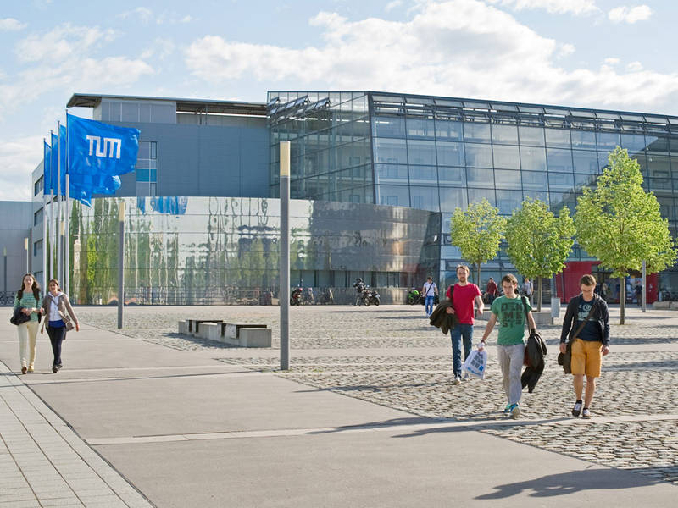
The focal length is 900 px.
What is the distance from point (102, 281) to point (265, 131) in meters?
24.0

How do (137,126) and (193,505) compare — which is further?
(137,126)

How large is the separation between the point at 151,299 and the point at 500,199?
86.2ft

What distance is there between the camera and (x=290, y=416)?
1012 cm

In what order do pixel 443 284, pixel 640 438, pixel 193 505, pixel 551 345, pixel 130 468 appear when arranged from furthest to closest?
pixel 443 284
pixel 551 345
pixel 640 438
pixel 130 468
pixel 193 505

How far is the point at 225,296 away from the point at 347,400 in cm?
4570

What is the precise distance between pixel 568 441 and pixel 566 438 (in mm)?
158

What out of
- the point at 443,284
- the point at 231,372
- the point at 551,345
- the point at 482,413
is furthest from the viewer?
the point at 443,284

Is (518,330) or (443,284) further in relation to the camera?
(443,284)

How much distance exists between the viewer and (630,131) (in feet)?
236

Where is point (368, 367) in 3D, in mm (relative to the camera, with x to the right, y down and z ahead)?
(524, 2042, 16188)

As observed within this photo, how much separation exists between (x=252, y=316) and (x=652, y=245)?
16.6 meters

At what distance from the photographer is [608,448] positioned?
8.21 metres

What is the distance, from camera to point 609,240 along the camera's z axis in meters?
33.6

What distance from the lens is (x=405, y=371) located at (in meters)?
15.6

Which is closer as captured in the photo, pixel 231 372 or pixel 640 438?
pixel 640 438

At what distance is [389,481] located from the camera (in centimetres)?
677

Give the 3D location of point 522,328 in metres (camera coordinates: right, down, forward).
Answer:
(2.20, 0.89, 10.82)

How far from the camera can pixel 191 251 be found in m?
56.4

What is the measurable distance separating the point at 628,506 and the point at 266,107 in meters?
73.0

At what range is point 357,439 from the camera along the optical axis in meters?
8.57

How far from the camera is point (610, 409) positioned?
1089cm

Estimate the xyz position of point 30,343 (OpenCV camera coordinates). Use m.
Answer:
(-5.26, 1.52, 15.40)
